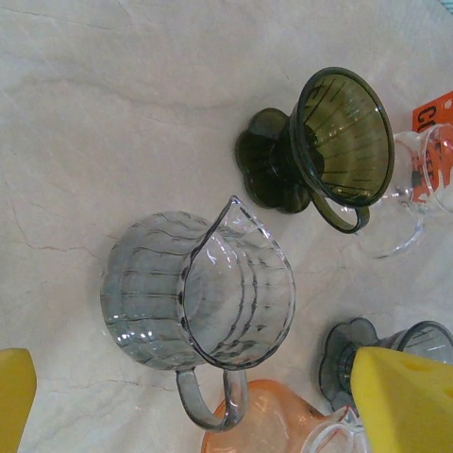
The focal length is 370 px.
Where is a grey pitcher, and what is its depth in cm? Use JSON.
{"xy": [196, 292], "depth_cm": 28.7}
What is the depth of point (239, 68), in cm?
33.4
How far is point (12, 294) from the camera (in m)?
0.228
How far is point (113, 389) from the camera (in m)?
0.252
